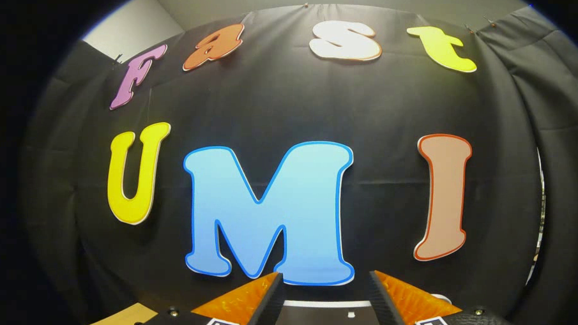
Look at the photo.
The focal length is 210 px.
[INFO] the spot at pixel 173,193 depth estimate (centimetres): 40.7
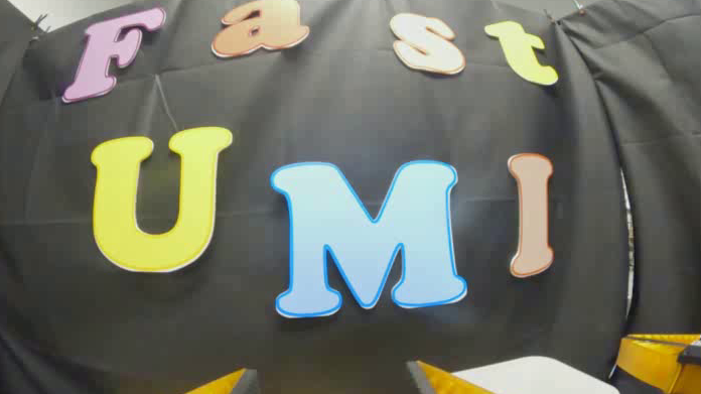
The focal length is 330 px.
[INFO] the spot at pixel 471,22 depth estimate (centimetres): 74.0
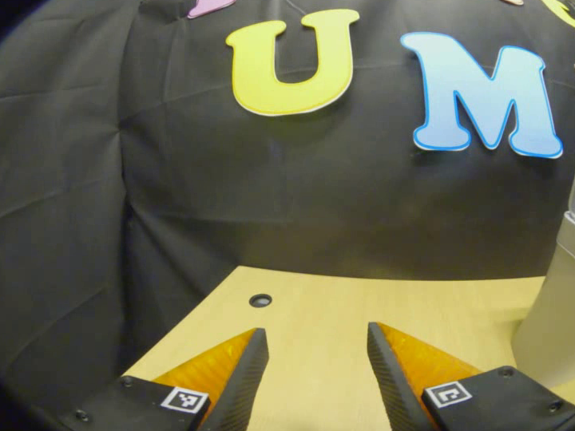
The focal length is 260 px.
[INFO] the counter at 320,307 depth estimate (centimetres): 54.5
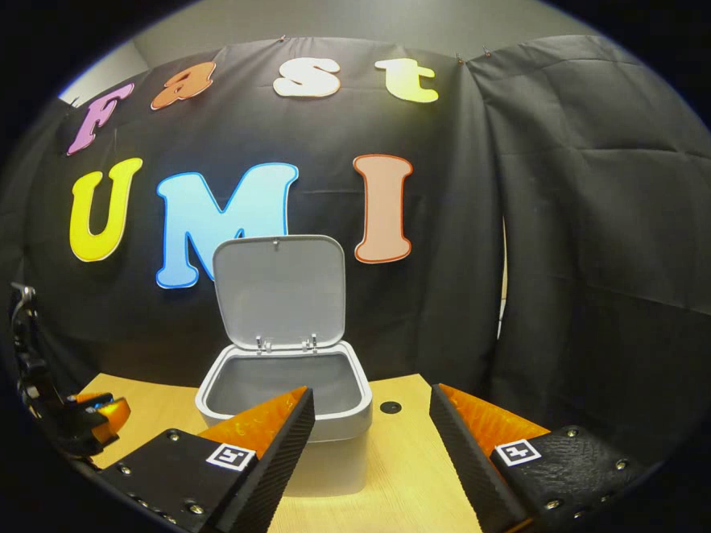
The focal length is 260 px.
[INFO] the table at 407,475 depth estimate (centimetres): 32.3
